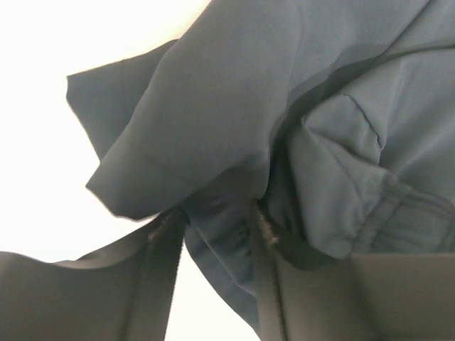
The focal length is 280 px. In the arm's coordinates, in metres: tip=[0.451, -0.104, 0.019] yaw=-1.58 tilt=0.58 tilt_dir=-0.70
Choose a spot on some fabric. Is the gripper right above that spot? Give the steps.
Fabric: pixel (187, 120)
Where the gripper would land: (216, 204)
Gap right in the image ≈ -0.018 m
Gap up in the image ≈ 0.052 m
Image right, in the arm's axes = (cos(yaw), sin(yaw)) = (cos(-1.58), sin(-1.58)) = (-0.009, -1.000)
Image up, in the arm's axes = (-sin(yaw), cos(yaw)) = (1.000, -0.009)
Move = gap right * image right + gap up * image up = -0.018 * (-0.009, -1.000) + 0.052 * (1.000, -0.009) = (0.052, 0.018) m
Goal = tip + move = (0.451, -0.104) + (0.052, 0.018) = (0.503, -0.086) m
Length of the move = sqrt(0.052^2 + 0.018^2) = 0.055 m
Lined up (within 0.02 m)? 0.055 >= 0.02, so no
